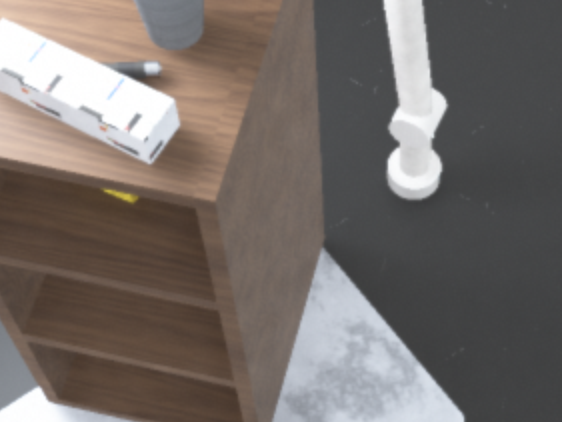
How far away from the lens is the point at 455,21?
1846mm

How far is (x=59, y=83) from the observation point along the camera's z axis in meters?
1.043

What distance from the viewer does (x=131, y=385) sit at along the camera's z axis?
156.9 centimetres

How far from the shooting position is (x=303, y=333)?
161.1 centimetres

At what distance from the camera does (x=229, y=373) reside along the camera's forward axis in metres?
1.362

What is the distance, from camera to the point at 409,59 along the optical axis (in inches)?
57.80

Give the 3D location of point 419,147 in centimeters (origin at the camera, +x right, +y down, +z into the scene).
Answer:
(17.2, -8.0, 159.0)

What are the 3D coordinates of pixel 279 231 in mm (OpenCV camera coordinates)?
(-2, 21, 1333)

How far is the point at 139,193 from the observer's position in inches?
41.14

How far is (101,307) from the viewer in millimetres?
1410

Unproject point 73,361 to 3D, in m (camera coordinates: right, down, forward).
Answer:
(-0.256, 0.185, 1.588)

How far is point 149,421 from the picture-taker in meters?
1.546
